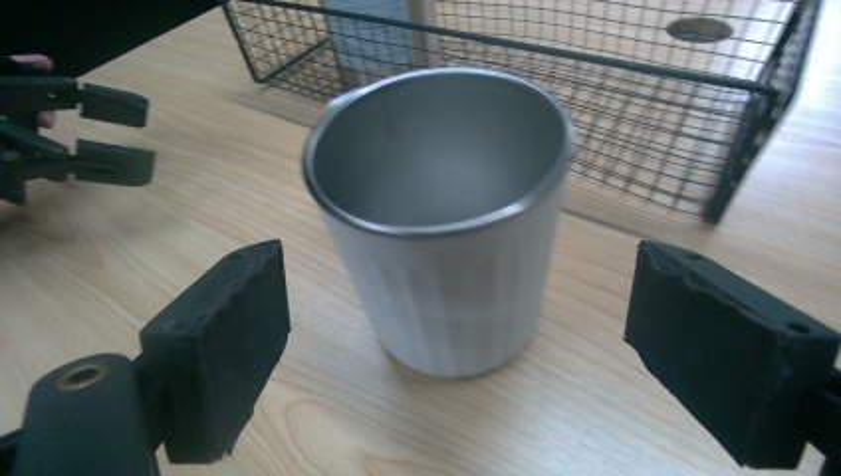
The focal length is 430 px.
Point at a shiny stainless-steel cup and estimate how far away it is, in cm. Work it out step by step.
Location: (439, 147)
Edge pixels: (397, 357), (455, 67)
Span in the image = √((455 - 397)² + (357 - 67)²) = 296 px
Actual span ≈ 12.0 cm
Depth = focal length · actual span / span in the image = 430 · 12.0 / 296 = 17.4 cm
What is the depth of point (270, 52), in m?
0.445
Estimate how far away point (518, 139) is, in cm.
16.9
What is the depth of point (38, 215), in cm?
30.9
